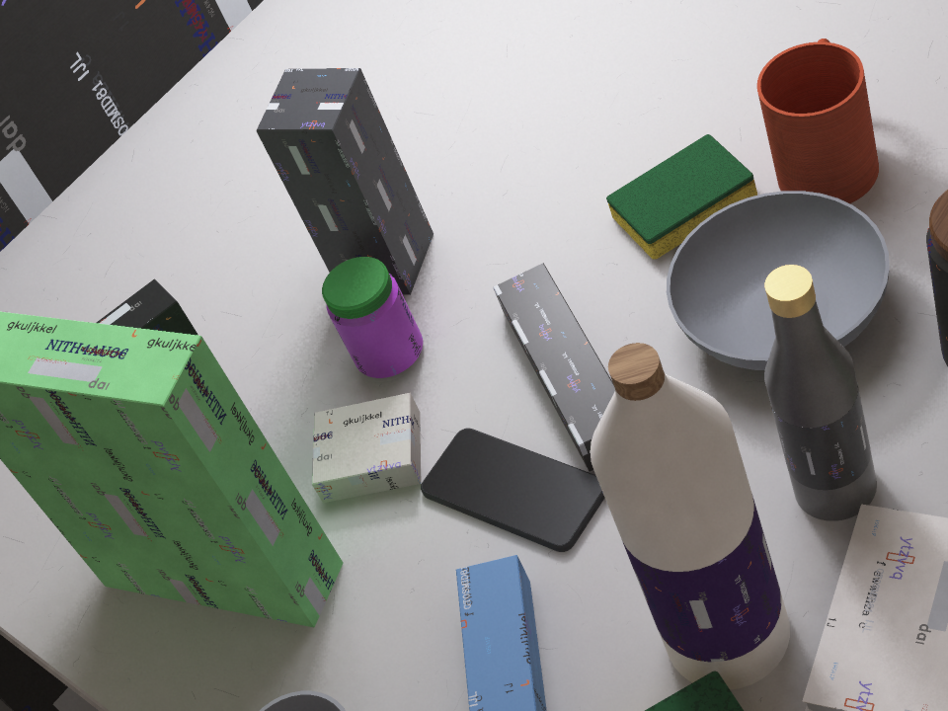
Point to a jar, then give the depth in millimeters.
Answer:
(371, 317), 1445 millimeters

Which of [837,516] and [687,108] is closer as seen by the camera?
[837,516]

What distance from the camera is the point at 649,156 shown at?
158.1 cm

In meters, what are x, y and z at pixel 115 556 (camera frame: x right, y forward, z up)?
(-0.277, 1.390, -0.155)

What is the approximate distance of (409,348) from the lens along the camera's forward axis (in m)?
1.487

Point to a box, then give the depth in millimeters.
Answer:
[366,447], 1427 millimeters

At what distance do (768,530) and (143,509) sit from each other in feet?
1.485

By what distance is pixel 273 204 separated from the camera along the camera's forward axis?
168.1cm

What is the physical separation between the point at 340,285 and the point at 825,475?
0.428 metres

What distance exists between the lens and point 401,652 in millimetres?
1331

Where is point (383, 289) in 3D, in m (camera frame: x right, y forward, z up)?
(-0.072, 1.439, 0.052)

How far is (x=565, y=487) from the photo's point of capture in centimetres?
137.3

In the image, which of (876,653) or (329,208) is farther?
(329,208)

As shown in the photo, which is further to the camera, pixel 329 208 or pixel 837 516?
pixel 329 208

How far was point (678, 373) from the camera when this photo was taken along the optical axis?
1421mm

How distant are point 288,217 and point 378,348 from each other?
0.248 metres

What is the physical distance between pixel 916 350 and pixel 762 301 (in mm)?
132

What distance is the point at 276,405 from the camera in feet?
4.990

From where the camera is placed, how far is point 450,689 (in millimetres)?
1299
